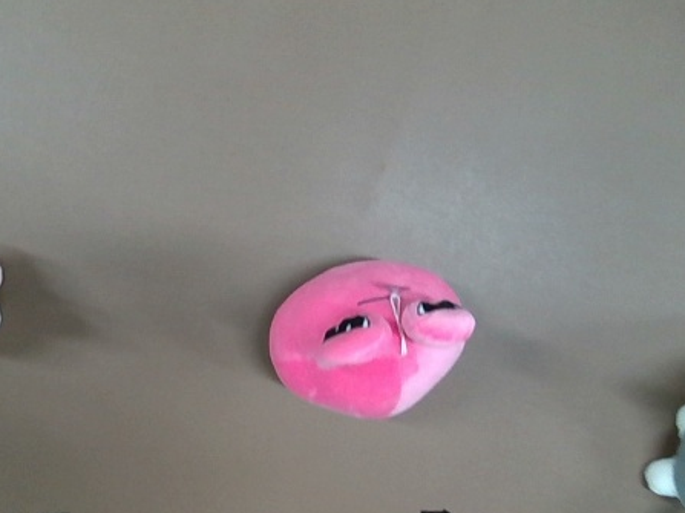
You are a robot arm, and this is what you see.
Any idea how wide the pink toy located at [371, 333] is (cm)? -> Best guess: 17.0 cm.
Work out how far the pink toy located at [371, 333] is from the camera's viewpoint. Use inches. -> Looks like 18.0 in.
